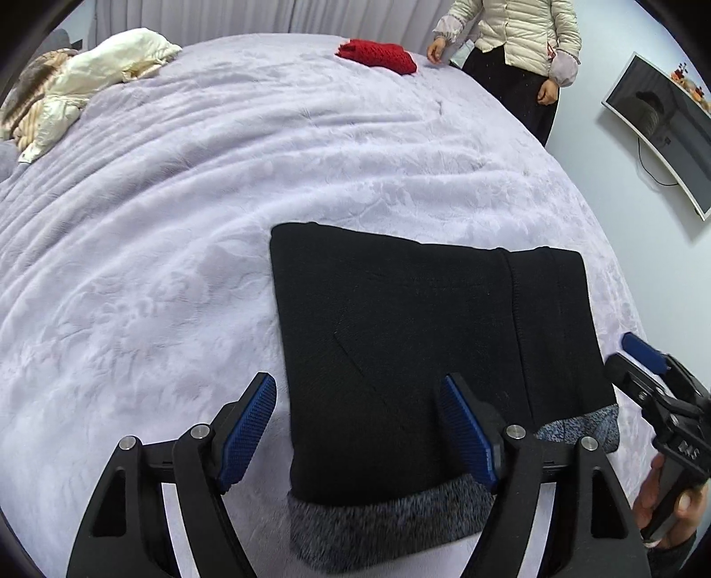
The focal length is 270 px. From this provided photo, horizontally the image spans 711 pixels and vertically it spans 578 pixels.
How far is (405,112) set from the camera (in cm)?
42.7

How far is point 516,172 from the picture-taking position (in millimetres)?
411

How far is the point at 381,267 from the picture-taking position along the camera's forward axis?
222mm

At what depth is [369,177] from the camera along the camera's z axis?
303 mm

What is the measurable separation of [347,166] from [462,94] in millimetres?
663

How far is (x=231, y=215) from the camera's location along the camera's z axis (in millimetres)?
241

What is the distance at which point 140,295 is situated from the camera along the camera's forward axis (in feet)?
0.61

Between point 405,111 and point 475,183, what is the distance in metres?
0.22

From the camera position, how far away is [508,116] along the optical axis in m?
0.60

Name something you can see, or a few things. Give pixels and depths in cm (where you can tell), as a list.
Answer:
- red garment [378, 54]
- lilac bed [178, 222]: 22.7 cm
- folded black pants [400, 338]

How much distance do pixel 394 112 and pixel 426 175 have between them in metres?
0.20

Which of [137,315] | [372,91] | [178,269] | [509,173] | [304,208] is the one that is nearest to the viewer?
[137,315]

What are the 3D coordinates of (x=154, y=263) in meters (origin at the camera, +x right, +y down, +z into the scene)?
(-0.186, -0.037, 0.203)

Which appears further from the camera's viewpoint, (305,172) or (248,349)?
(305,172)

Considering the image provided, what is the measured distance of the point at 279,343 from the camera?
19.8cm

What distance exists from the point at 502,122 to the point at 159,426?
3.001ft

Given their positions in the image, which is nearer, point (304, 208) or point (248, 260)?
point (248, 260)

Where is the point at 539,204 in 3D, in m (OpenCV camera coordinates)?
(0.327, -0.176, 0.384)
